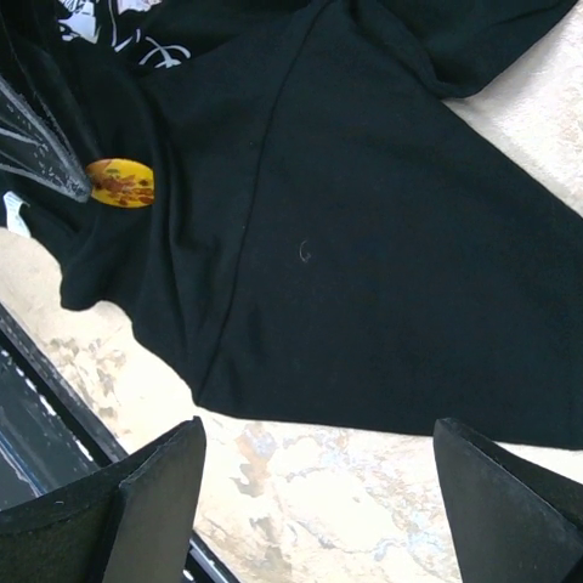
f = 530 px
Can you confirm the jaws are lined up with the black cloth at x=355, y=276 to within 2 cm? No
